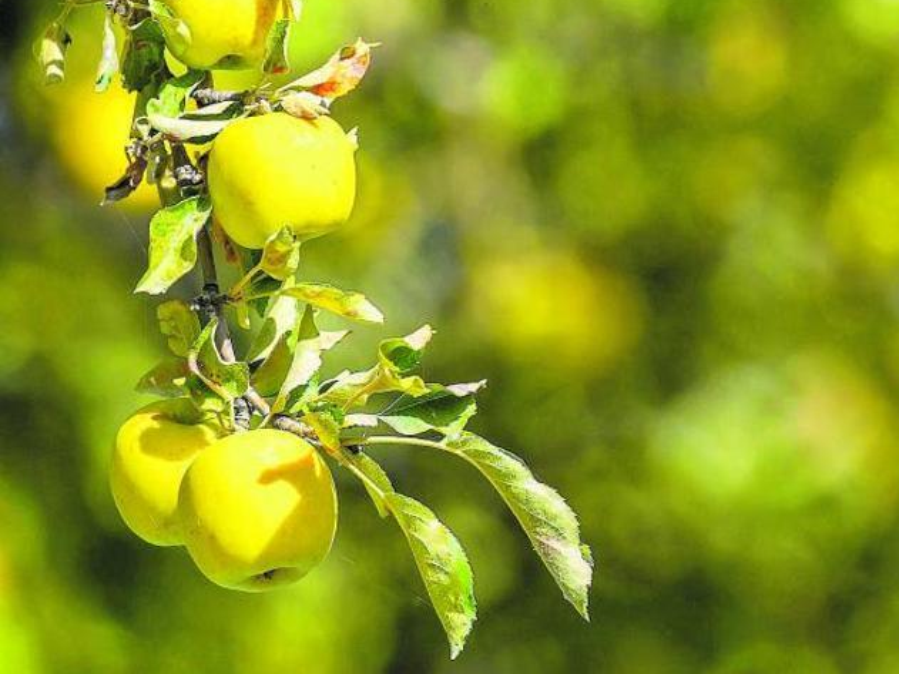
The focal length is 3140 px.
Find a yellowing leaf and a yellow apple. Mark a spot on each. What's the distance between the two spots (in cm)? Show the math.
Yellowing leaf: pixel (336, 73), depth ≈ 142.6 cm
Yellow apple: pixel (258, 510), depth ≈ 137.9 cm
Offset across the image ≈ 19.8 cm
Depth offset = 142.6 - 137.9 = 4.7 cm
Distance = √(offset across the image² + depth offset²) = √(19.8² + 4.7²) = 20.4 cm
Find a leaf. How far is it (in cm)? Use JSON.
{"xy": [534, 515], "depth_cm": 142.3}
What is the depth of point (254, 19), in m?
1.43
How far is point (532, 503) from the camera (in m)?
1.42
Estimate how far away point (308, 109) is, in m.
1.42
